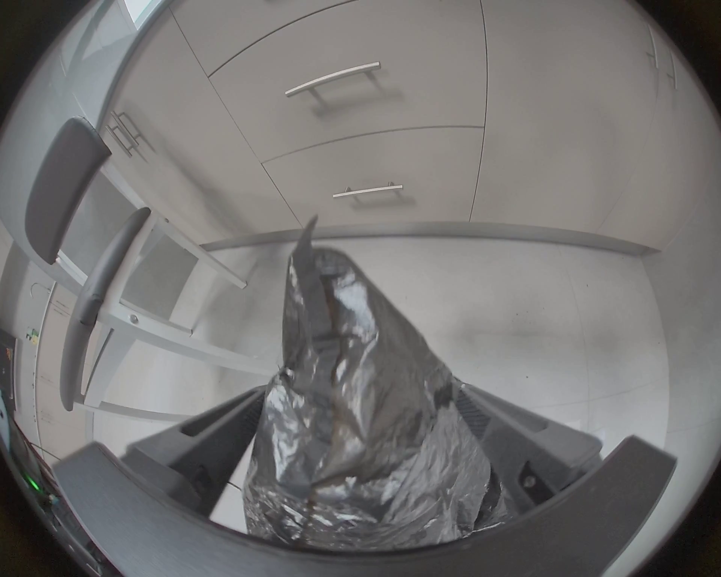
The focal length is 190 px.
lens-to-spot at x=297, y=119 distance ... 26.8cm.
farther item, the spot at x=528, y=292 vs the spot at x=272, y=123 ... The spot at x=528, y=292.
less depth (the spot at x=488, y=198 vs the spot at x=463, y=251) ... The spot at x=488, y=198.
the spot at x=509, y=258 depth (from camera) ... 45.3cm.
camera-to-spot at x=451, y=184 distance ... 34.0cm.
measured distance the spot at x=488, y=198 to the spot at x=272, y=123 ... 45.8cm.
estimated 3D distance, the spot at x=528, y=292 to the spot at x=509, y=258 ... 11.0cm.
